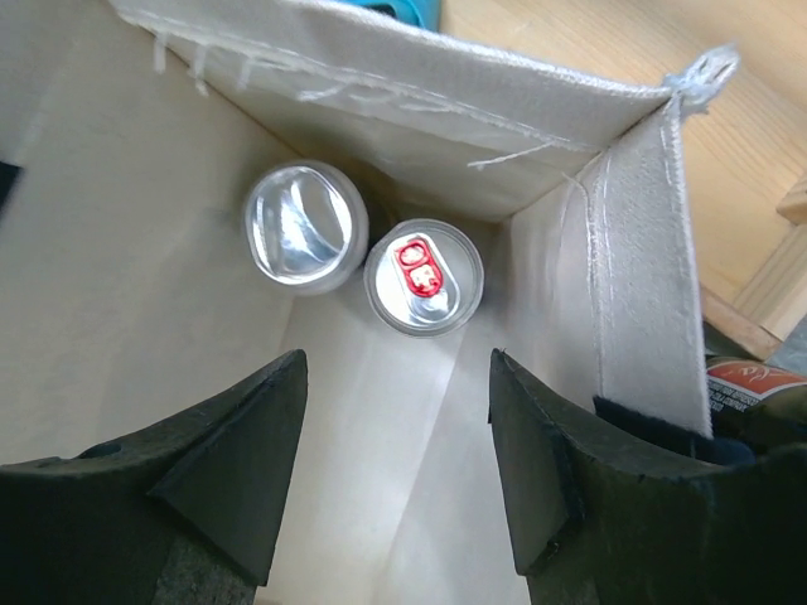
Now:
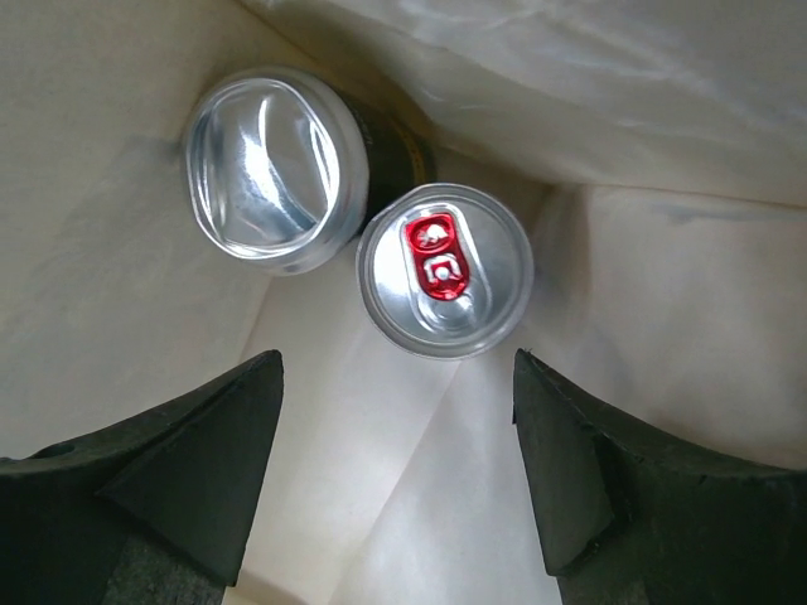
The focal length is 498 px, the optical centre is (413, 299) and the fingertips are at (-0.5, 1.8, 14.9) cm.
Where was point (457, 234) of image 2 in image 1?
[430, 251]
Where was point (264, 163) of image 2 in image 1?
[301, 219]
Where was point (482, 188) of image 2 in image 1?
[442, 220]
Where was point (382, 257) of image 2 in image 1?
[381, 273]
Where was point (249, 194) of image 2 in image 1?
[292, 240]
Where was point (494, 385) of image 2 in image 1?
[478, 390]
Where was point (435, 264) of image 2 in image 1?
[417, 272]
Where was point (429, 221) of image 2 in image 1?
[410, 245]
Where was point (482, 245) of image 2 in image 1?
[447, 258]
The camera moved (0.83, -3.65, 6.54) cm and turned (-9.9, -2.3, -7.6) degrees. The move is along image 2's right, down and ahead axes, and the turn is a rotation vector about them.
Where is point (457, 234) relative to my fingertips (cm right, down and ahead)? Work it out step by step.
Same point in image 1: (430, 251)
Lens distortion: small
With the camera's turn undone = (430, 251) rotated by (9.9, 2.3, 7.6) degrees = (463, 166)
Shift in y = 166 - 234 = -68 px
Pixels from centre = 166 - 299 = -133 px
Depth = (focal length * move down - pixels from centre * move ahead) / shift = (498 * (-3.65) - (-133) * 6.54) / (-68) = (-1817.7 - (-869.82)) / (-68) = -947.88 / (-68) = 13.9 cm
Right of the camera = (x - centre x) * depth / focal length = (457 - 413) * 13.9 / 498 = 1.2 cm
Down from the camera = (y - centre y) * depth / focal length = (234 - 299) * 13.9 / 498 = -1.8 cm
From the fingertips = (right, down, depth) - fingertips = (1.2, -1.8, 13.9) - (-0.5, 1.8, 14.9) = (1.7, -3.6, -1.0) cm
Is that point where the fingertips would close? no
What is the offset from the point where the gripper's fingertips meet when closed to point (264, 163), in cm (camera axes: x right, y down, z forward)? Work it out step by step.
Same point in image 1: (301, 219)
Lens distortion: small
With the camera's turn undone = (301, 219) rotated by (9.9, 2.3, 7.6) degrees = (335, 115)
Shift in x = 335 - 264 = 71 px
Pixels from centre = 335 - 413 = -78 px
Depth = (focal length * move right - pixels from centre * move ahead) / shift = (498 * 0.83 - (-78) * 6.54) / 71 = (413.34 - (-510.12)) / 71 = 923.46 / 71 = 13.0 cm
Right of the camera = (x - centre x) * depth / focal length = (264 - 413) * 13.0 / 498 = -3.9 cm
Down from the camera = (y - centre y) * depth / focal length = (163 - 299) * 13.0 / 498 = -3.6 cm
From the fingertips = (right, down, depth) - fingertips = (-3.9, -3.6, 13.0) - (-0.5, 1.8, 14.9) = (-3.4, -5.4, -1.9) cm
Is that point where the fingertips would close? no
